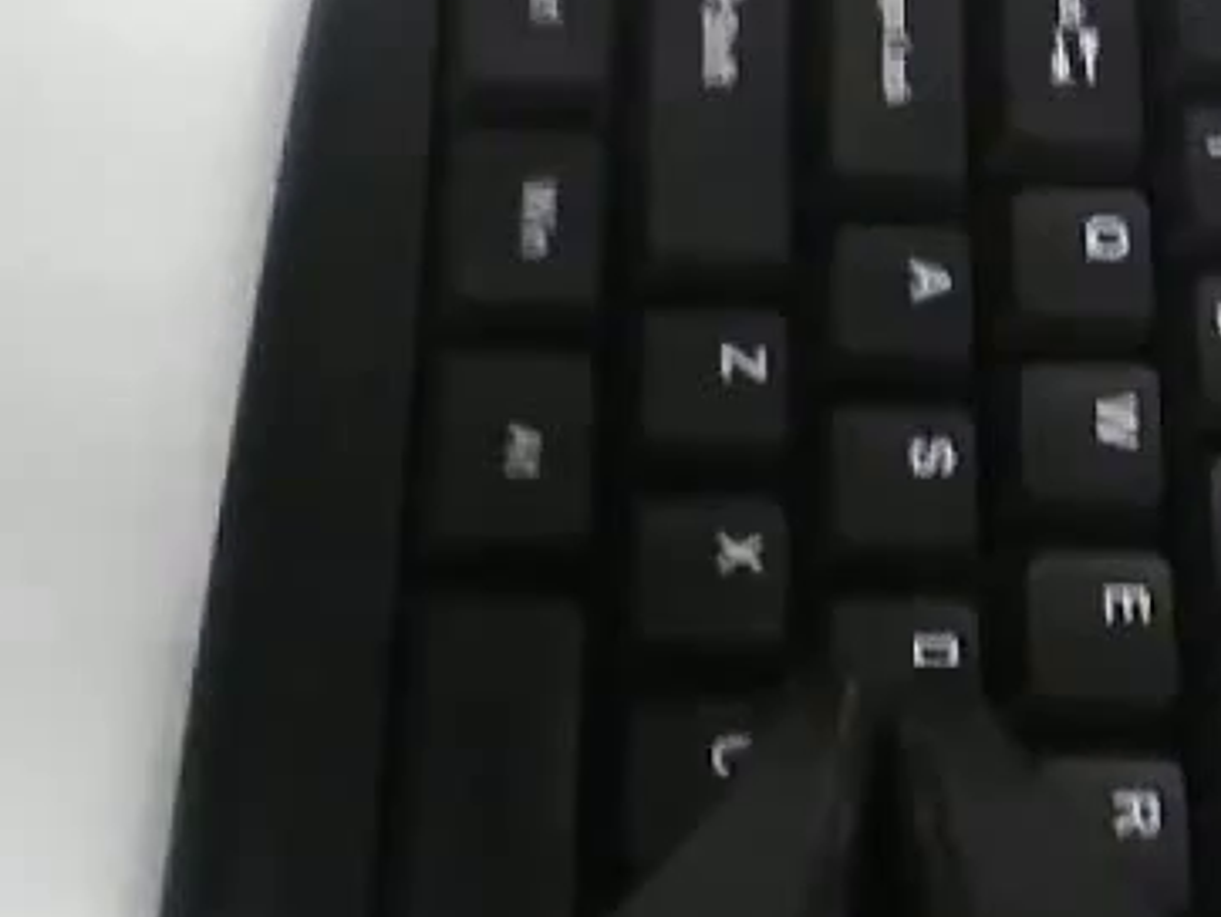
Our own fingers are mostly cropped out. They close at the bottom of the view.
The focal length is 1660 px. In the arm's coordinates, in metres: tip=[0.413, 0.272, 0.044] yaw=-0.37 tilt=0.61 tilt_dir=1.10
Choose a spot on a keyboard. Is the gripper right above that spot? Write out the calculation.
Keyboard: pixel (1067, 311)
Spot straight below the gripper: (820, 865)
Error right in the picture: about 0.024 m
Error up in the picture: about 0.055 m
Picture right, in the arm's axes = (cos(yaw), sin(yaw)) = (cos(-0.37), sin(-0.37)) = (0.932, -0.362)
Picture up, in the arm's axes = (-sin(yaw), cos(yaw)) = (0.362, 0.932)
Move = error right * picture right + error up * picture up = 0.024 * (0.932, -0.362) + 0.055 * (0.362, 0.932) = (0.042, 0.043) m
Target = tip + move = (0.413, 0.272) + (0.042, 0.043) = (0.455, 0.315) m
Distance to move = sqrt(0.042^2 + 0.043^2) = 0.060 m
Lined up (within 0.02 m)? 0.060 >= 0.02, so no
